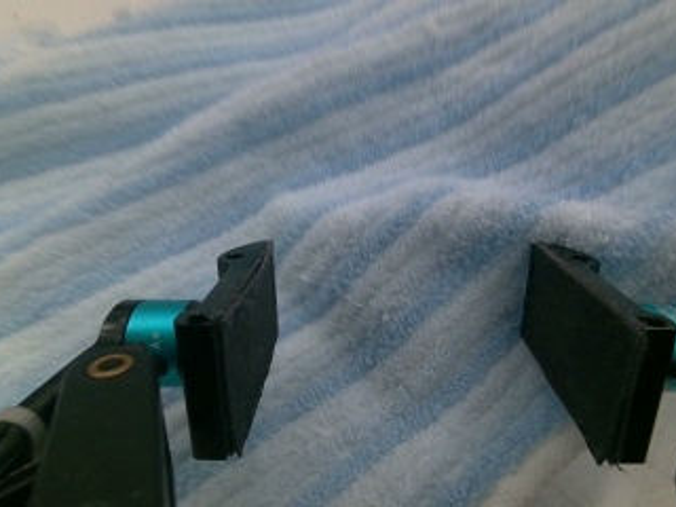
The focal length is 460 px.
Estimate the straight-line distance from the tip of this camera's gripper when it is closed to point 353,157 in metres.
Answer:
0.041

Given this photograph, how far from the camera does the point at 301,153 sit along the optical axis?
13.3 centimetres

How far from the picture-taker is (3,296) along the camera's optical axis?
10.9cm

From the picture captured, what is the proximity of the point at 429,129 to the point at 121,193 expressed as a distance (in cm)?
8.7

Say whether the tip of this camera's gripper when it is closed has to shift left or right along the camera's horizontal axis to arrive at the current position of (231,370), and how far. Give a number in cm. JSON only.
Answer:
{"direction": "left", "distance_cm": 3.1}

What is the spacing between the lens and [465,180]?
0.385 ft

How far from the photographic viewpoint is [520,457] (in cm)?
8.7

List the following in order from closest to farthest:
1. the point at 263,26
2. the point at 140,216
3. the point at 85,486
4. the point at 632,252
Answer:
the point at 85,486
the point at 632,252
the point at 140,216
the point at 263,26

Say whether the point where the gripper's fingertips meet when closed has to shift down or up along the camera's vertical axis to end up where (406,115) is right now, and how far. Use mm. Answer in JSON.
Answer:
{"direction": "up", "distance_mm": 48}

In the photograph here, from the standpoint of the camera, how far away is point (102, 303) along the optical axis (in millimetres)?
111

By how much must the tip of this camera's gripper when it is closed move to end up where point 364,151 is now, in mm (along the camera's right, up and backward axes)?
(-7, 37, -19)

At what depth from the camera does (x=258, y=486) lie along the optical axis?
0.288ft

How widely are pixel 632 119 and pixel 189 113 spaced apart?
12.9 centimetres

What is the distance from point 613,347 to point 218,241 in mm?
92

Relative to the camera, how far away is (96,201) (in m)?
0.124

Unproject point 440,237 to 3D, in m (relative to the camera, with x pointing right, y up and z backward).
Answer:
(0.023, 0.004, -0.101)

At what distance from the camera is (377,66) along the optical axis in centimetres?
14.1

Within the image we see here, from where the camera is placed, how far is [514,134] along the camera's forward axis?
12.6 centimetres

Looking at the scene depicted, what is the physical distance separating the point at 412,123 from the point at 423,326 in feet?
0.210

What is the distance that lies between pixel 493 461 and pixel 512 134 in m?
0.085

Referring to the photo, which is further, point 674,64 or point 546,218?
point 674,64

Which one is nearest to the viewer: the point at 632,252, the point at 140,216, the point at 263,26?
the point at 632,252

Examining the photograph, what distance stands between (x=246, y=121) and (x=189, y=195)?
0.091 feet

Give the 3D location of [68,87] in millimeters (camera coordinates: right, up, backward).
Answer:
(-82, 51, -143)

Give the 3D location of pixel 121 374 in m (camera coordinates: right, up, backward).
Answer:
(-0.030, -0.017, -0.064)

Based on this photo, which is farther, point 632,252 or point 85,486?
point 632,252

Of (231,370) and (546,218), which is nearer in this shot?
(231,370)
